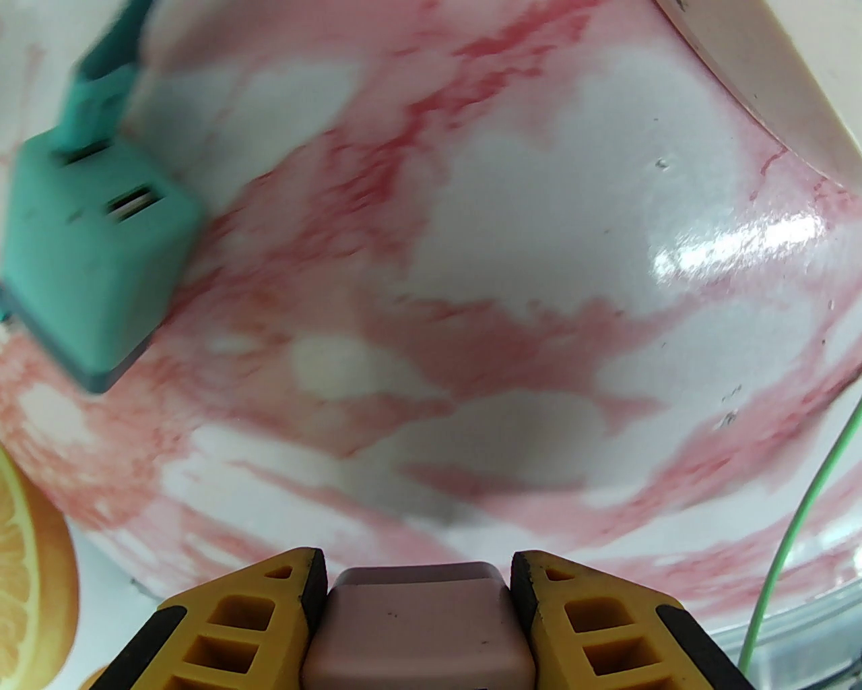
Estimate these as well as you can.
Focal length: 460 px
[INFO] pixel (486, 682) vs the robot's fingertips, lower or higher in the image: lower
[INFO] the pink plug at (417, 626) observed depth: 7 cm
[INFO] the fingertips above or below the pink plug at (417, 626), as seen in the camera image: above
